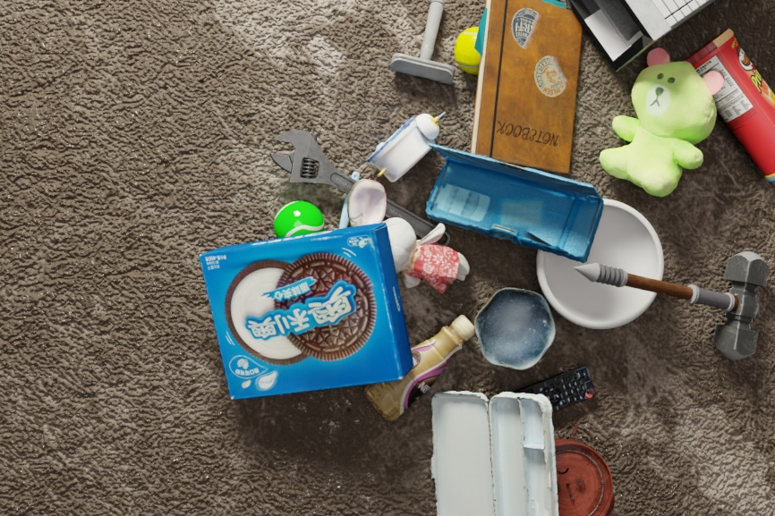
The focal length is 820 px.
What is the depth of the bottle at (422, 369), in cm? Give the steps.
Edges: (375, 408), (473, 323)
Real span ~ 17.5 cm
Span in pixels = sqrt((473 - 375)**2 + (408 - 323)**2) = 130 px
Depth = focal length * real span / span in pixels = 820 * 17.5 / 130 = 110.4 cm
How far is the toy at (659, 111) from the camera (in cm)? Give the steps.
Edges: (689, 62), (636, 186)
Real span ~ 18.8 cm
Span in pixels = sqrt((689 - 636)**2 + (186 - 62)**2) = 135 px
Depth = focal length * real span / span in pixels = 820 * 18.8 / 135 = 114.2 cm
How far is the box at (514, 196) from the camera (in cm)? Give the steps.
Edges: (436, 181), (598, 226)
Real span ~ 21.8 cm
Span in pixels = sqrt((598 - 436)**2 + (226 - 181)**2) = 168 px
Depth = focal length * real span / span in pixels = 820 * 21.8 / 168 = 106.4 cm
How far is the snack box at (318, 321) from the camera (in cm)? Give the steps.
Edges: (215, 328), (401, 300)
Real span ~ 23.9 cm
Span in pixels = sqrt((401 - 215)**2 + (328 - 300)**2) = 188 px
Depth = focal length * real span / span in pixels = 820 * 23.9 / 188 = 104.2 cm
